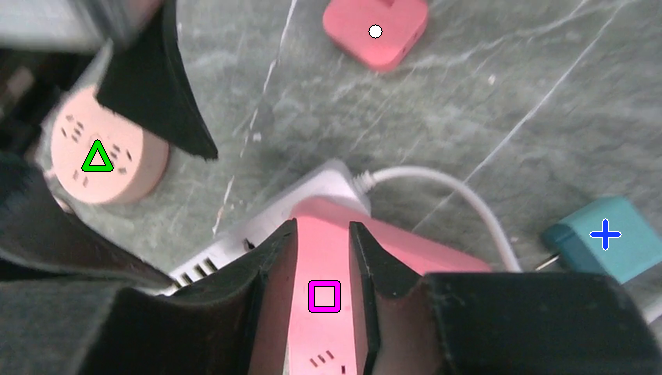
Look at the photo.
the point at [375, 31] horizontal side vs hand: right
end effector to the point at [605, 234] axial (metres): 0.018
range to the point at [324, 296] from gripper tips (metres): 0.070
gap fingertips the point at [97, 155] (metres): 0.239
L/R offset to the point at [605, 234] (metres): right 0.155
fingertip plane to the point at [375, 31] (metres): 0.151
